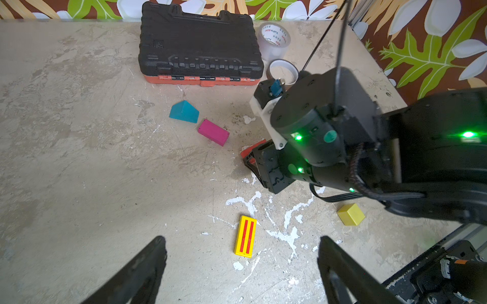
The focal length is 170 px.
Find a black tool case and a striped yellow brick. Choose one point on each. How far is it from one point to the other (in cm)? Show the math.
Black tool case: at (200, 42), depth ≈ 37.9 cm
Striped yellow brick: at (245, 236), depth ≈ 29.1 cm
Offset in the image plane ≈ 37.4 cm
Depth offset = 37.9 - 29.1 = 8.8 cm
Straight-line distance = sqrt(offset in the image plane^2 + depth offset^2) = sqrt(37.4^2 + 8.8^2) = 38.4 cm
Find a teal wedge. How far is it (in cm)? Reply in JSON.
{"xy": [184, 111], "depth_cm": 34.5}
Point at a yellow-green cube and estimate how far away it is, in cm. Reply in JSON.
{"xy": [350, 214], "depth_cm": 33.1}
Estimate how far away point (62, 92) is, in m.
0.332
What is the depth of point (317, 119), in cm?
12.7
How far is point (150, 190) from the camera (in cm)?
30.1
